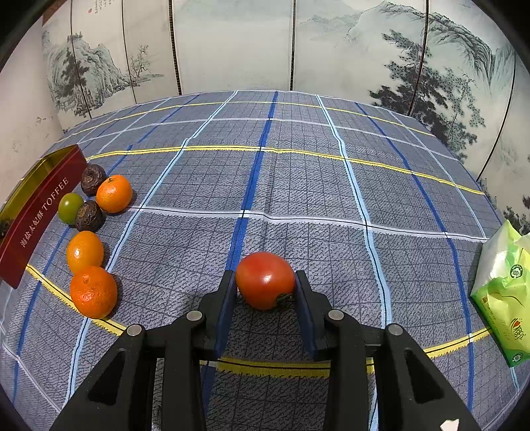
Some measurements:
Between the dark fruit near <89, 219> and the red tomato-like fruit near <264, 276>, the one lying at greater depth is the dark fruit.
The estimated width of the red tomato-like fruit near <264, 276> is 3 cm.
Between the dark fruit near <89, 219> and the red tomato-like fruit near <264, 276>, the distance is 18 cm.
